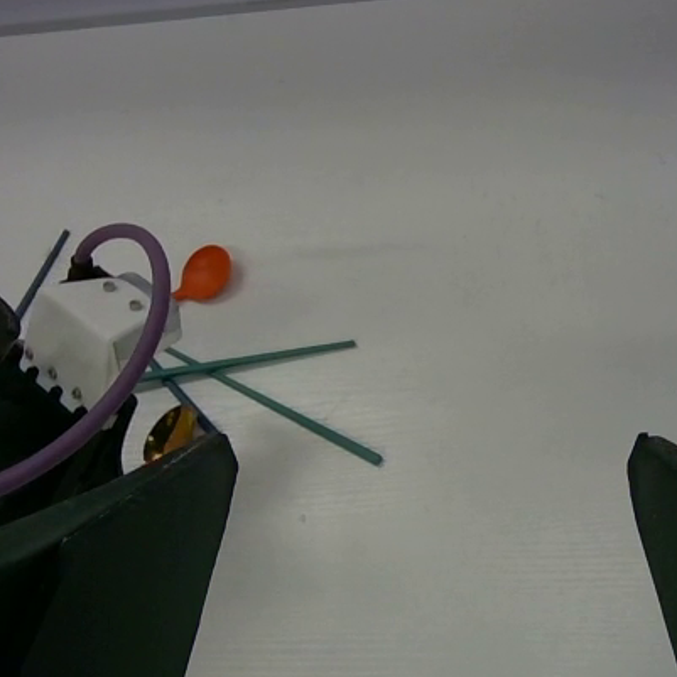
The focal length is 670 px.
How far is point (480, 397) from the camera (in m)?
0.45
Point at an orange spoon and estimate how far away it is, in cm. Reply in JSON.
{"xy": [205, 269], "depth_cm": 48.6}
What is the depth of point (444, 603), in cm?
40.0
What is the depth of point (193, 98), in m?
0.58
